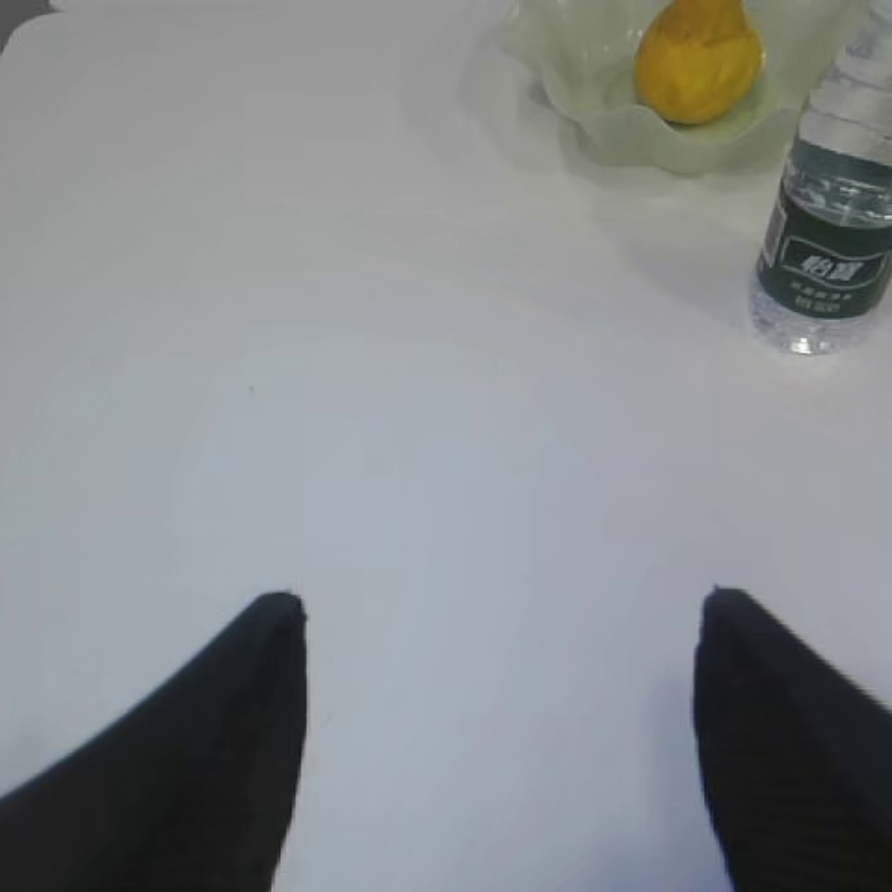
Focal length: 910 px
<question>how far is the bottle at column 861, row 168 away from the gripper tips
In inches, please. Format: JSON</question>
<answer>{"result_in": 12.4}</answer>
